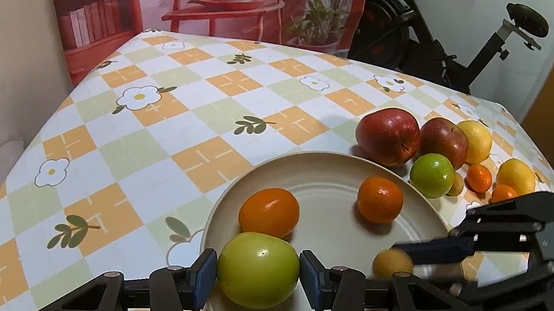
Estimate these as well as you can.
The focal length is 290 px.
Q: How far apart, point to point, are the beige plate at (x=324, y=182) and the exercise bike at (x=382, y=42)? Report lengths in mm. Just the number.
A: 1327
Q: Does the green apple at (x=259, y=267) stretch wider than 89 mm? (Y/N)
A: N
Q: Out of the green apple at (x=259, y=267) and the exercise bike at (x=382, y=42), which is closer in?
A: green apple
